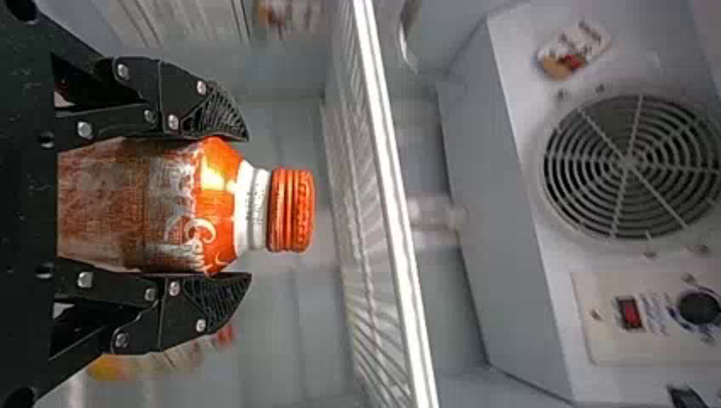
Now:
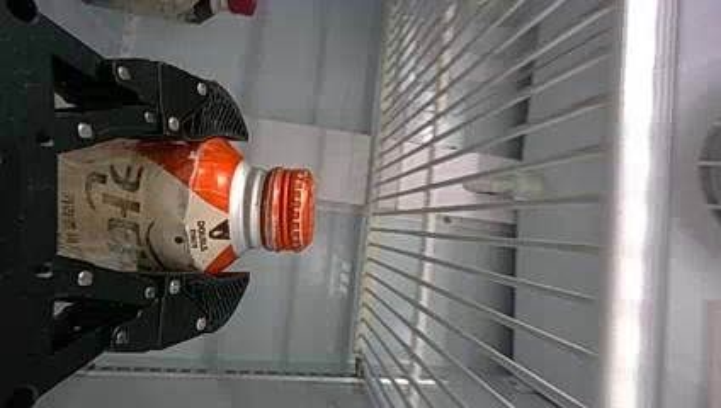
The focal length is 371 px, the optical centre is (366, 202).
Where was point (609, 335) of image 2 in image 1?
[401, 312]
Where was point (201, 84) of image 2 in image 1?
on the gripper
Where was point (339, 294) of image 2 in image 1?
[335, 333]
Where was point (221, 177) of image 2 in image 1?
moved
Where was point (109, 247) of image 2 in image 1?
hidden
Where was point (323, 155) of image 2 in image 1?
hidden
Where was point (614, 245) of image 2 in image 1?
[395, 271]
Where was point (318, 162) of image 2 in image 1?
hidden
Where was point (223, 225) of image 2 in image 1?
moved
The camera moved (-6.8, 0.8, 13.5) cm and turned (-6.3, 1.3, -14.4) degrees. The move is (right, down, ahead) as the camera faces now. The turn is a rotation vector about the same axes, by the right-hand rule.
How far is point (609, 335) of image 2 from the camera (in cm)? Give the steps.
Same point in image 1: (401, 312)
Lens distortion: small
Corrected for the turn = (401, 312) rotated by (6.3, -1.3, 14.4) degrees = (369, 273)
Shift in x = 369 - 609 = -240 px
Pixels from centre = 369 - 366 = 3 px
Depth = (focal length * move right - pixels from centre * move ahead) / shift = (371 * (-6.8) - 3 * 13.5) / (-240) = (-2522.8 - 40.5) / (-240) = -2563.3 / (-240) = 10.7 cm
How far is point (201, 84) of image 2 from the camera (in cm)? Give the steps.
Same point in image 1: it moves with the camera, so can't triangulate
Estimated depth ~ 15.3 cm
